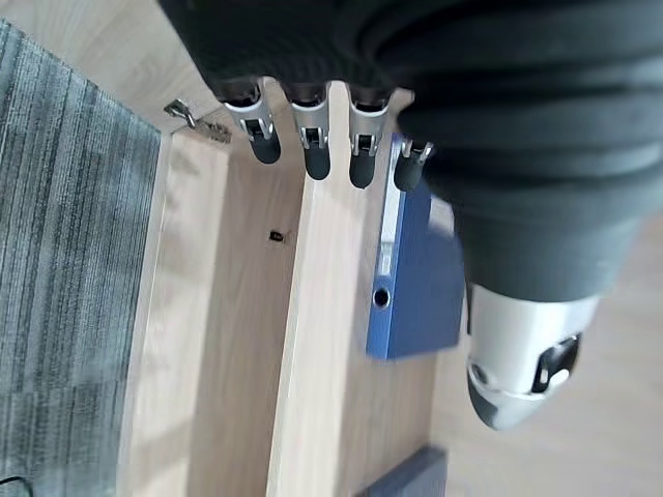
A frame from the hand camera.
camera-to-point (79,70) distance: 18 in
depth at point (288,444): 11 in
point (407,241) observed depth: 14 in
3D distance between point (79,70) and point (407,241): 21 in
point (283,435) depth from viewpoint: 11 in
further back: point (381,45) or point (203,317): point (203,317)
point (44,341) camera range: 21 in
